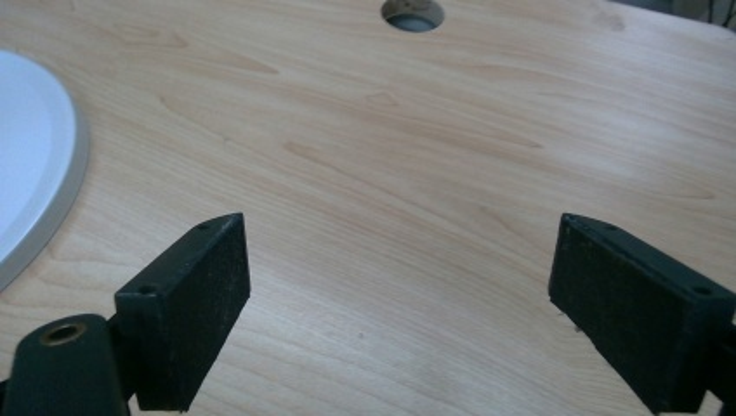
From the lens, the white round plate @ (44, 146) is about 20 cm away.
